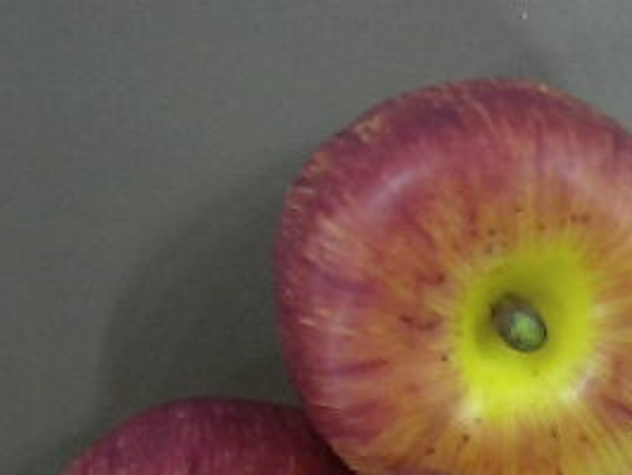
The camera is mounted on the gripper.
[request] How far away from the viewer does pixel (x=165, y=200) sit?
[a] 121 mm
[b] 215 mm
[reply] b
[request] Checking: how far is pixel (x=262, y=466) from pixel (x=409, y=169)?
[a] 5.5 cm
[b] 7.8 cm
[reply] a
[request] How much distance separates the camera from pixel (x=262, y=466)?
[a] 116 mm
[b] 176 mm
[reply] b
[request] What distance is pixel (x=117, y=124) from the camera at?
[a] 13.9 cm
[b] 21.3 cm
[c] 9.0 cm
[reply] b
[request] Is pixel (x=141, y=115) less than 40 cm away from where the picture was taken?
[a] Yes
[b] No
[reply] a
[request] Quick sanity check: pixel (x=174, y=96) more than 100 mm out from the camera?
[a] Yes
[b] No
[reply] a
